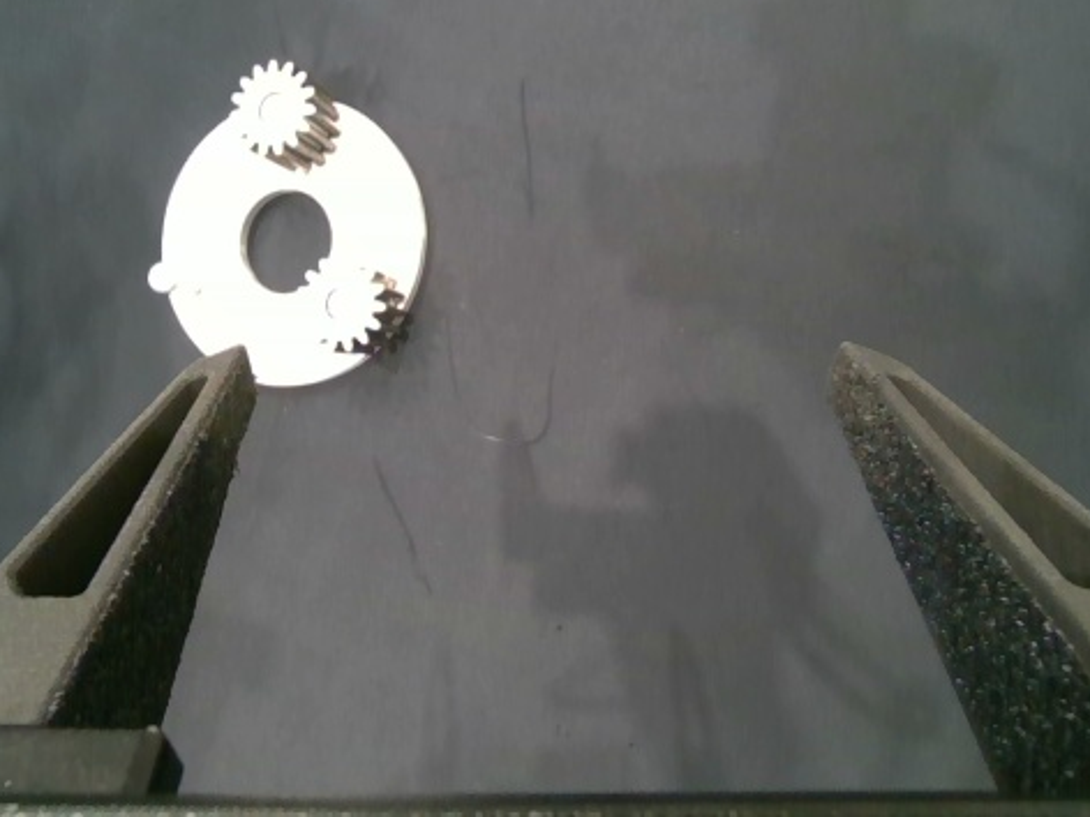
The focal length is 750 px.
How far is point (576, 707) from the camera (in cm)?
33.0
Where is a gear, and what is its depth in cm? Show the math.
Location: (285, 114)
Edges: (252, 150), (314, 88)
Span in the image = √((314 − 252)² + (150 − 88)²) = 88 px
Actual span ≈ 3.9 cm
Depth = focal length × actual span ÷ span in the image = 750 × 3.9 ÷ 88 = 33.2 cm
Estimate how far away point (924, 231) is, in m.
0.291
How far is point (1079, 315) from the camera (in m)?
0.277
